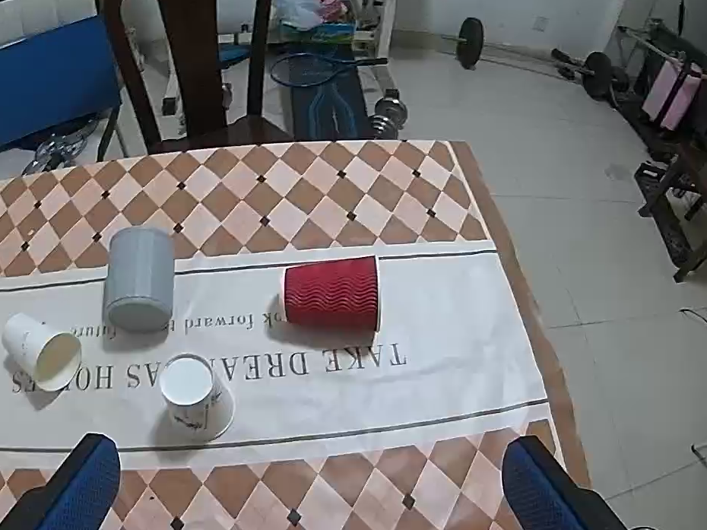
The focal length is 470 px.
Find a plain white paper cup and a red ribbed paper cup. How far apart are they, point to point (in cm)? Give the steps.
Plain white paper cup: pixel (49, 353), depth ≈ 46.8 cm
Red ribbed paper cup: pixel (336, 292), depth ≈ 49.7 cm
Offset across the image ≈ 32.8 cm
Depth offset = 49.7 - 46.8 = 2.9 cm
Distance = sqrt(offset across the image^2 + depth offset^2) = sqrt(32.8^2 + 2.9^2) = 32.9 cm
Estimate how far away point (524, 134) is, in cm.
195.0
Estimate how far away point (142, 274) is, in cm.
48.8
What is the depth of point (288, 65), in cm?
180.2
